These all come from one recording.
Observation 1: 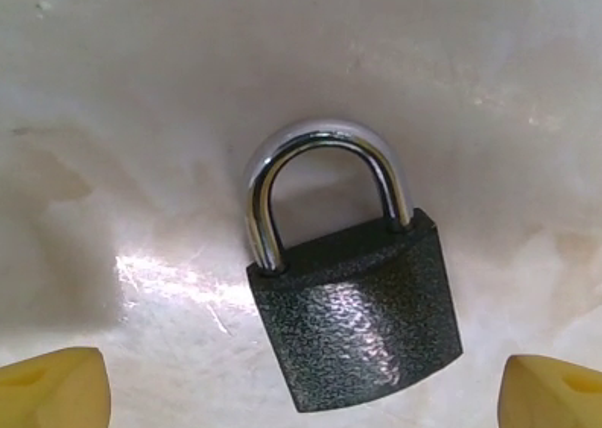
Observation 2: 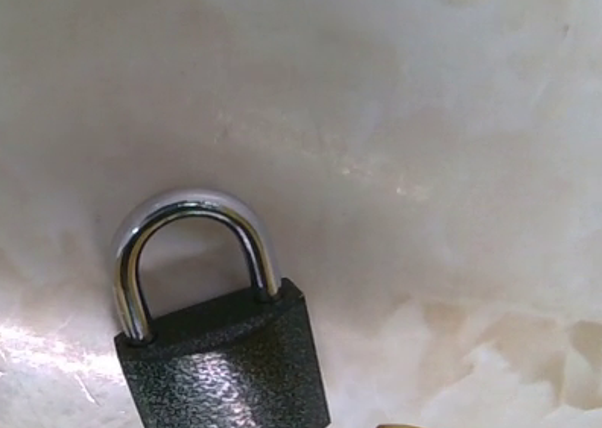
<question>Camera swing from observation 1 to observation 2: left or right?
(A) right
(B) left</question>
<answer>A</answer>
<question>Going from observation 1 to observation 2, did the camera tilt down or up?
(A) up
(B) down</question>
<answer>A</answer>
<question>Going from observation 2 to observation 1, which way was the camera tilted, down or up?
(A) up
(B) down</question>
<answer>B</answer>
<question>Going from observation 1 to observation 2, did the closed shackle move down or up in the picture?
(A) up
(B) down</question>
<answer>B</answer>
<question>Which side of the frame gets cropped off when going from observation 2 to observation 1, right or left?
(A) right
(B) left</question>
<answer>A</answer>
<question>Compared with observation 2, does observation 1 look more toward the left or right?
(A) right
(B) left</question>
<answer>B</answer>
